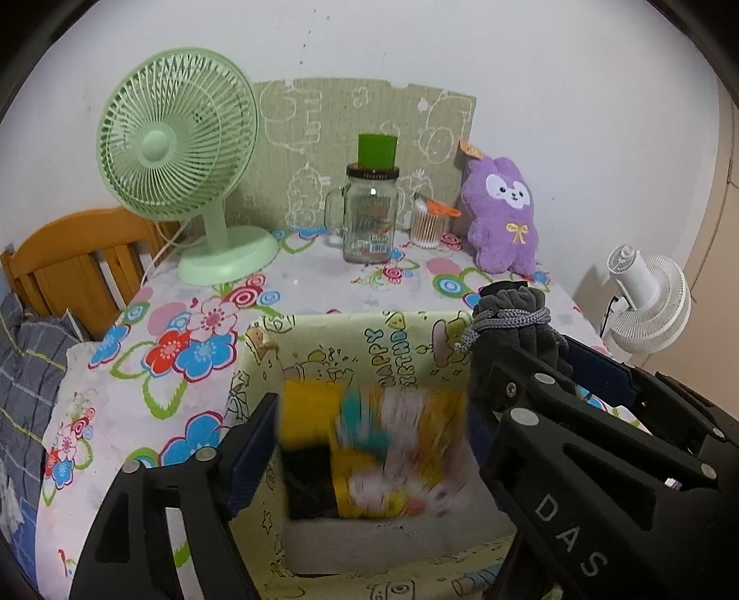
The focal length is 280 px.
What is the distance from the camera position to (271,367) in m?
0.17

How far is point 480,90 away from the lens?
347 millimetres

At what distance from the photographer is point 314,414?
18.5 centimetres

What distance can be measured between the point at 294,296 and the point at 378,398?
7.78 inches

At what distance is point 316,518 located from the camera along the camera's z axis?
154 millimetres

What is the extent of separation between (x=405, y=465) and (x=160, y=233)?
558mm

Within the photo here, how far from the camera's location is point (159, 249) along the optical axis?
0.44 metres

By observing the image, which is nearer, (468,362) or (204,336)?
(468,362)

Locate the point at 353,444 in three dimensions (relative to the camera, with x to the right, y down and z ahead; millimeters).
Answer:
(-13, 83, 181)

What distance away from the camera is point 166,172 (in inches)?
8.22

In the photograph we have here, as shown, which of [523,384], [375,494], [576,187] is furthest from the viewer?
[576,187]

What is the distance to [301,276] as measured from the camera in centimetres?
37.9

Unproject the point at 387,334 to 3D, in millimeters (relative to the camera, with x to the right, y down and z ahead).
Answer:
(9, 8, 176)

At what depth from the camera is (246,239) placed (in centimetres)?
41.4

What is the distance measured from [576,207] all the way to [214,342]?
29.45 inches

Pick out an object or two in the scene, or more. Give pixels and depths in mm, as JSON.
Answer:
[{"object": "pouch", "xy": [517, 319], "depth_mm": 112}, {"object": "yellow cartoon cloth", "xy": [397, 453], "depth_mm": 182}, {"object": "box", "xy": [324, 346], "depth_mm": 173}]

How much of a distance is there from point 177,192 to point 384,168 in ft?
0.84

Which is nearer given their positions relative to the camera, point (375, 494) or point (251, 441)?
point (251, 441)
